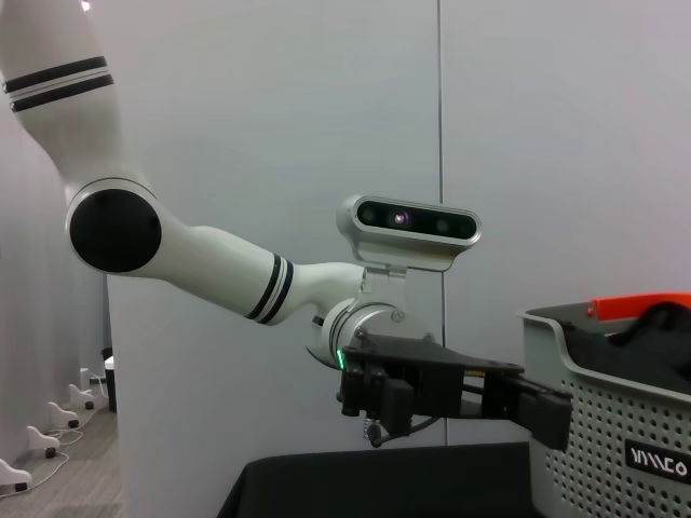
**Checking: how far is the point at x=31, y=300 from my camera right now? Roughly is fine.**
7 ft

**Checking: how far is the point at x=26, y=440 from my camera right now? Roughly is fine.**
7 ft

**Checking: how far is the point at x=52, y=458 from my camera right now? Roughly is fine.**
7 ft

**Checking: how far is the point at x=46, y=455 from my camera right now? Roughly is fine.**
7 ft

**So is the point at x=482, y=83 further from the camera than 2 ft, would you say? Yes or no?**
Yes

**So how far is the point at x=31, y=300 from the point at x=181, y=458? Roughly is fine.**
6 ft

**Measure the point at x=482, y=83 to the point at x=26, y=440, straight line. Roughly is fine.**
7 ft

